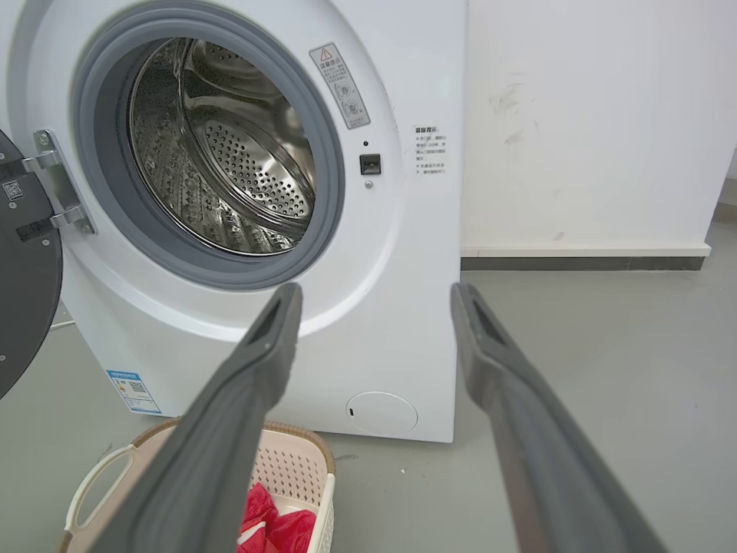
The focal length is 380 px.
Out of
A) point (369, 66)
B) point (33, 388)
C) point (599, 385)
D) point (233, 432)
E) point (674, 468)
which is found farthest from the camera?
point (33, 388)

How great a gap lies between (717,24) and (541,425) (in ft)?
3.641

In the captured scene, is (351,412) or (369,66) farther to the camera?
(351,412)

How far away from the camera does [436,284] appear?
1.494ft

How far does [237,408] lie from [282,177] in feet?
2.689

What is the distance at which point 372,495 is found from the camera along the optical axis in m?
0.591

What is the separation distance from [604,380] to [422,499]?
0.430m

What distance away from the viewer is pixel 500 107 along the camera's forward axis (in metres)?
0.876

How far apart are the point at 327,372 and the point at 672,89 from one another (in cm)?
95.1

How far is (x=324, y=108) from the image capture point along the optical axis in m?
0.392

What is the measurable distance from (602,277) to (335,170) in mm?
909

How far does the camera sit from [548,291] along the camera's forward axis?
991mm

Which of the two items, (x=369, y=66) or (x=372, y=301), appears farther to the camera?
(x=372, y=301)

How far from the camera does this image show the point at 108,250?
538mm

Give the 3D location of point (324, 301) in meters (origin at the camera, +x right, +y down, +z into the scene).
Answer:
(-0.061, 0.033, 0.517)

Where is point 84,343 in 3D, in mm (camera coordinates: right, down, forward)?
(-753, 178, 990)

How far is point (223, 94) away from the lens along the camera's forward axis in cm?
77.1

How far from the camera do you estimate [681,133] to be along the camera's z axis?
0.849 meters

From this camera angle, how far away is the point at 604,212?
0.960m

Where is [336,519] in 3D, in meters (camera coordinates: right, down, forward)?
(-0.048, 0.362, 0.564)

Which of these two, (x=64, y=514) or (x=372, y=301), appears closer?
(x=372, y=301)

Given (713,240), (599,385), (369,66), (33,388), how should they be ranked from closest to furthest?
(369,66) → (599,385) → (33,388) → (713,240)

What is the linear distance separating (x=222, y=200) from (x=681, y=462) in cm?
97.6
